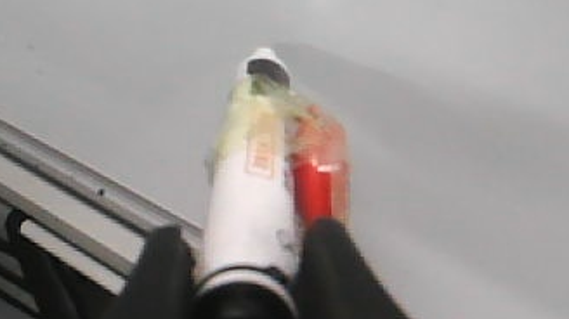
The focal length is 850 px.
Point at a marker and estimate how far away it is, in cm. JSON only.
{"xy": [245, 314], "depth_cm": 9.9}
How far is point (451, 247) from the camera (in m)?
0.26
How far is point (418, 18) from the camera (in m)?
0.21
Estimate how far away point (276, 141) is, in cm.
14.8
